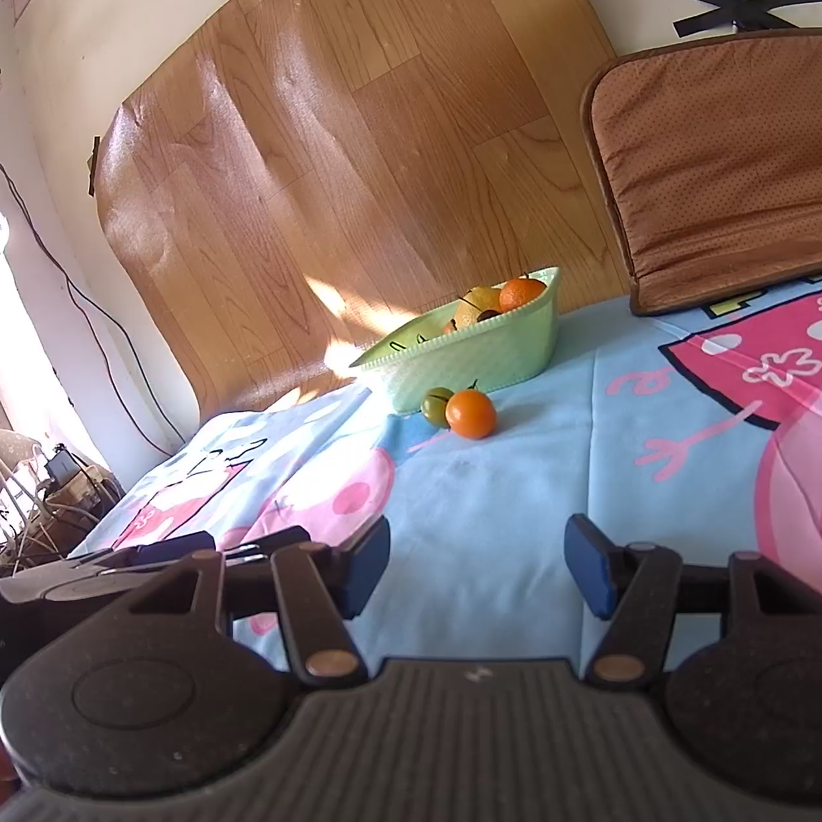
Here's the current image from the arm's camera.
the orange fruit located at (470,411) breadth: 2.9 centimetres
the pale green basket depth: 33.9 centimetres
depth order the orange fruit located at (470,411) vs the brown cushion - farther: the brown cushion
